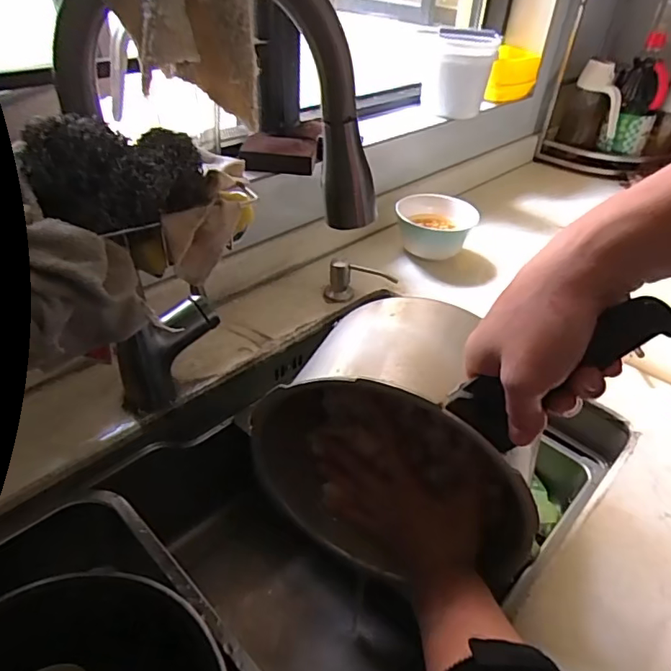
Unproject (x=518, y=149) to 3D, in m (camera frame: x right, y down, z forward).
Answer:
(0.423, -0.429, 1.203)

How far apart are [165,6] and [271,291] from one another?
44.9 centimetres

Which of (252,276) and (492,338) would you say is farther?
(252,276)

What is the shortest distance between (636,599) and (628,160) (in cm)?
101.4

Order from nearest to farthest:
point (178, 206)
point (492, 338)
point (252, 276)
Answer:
point (492, 338) < point (178, 206) < point (252, 276)

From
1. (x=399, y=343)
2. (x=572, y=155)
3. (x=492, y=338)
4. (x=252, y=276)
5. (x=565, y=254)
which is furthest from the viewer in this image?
(x=572, y=155)

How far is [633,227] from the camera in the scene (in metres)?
0.26

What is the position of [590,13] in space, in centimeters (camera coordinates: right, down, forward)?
(52.0, -65.8, 106.5)

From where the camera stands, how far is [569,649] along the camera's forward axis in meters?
0.38

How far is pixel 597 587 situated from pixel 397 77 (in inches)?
94.86

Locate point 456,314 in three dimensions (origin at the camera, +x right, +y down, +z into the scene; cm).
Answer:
(10.4, -1.8, 44.8)

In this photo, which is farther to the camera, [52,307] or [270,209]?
[270,209]

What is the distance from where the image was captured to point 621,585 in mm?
425

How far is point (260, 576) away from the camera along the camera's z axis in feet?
2.04

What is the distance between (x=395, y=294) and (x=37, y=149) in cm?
52.3

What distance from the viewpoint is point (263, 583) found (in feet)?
2.02

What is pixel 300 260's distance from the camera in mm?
776

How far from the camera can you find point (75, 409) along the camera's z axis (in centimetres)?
54.5

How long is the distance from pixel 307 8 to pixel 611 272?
26.0cm

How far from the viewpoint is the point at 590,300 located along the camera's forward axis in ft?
0.90

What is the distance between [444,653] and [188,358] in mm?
417

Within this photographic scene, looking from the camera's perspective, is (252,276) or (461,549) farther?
(252,276)

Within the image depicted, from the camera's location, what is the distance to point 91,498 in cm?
50.1
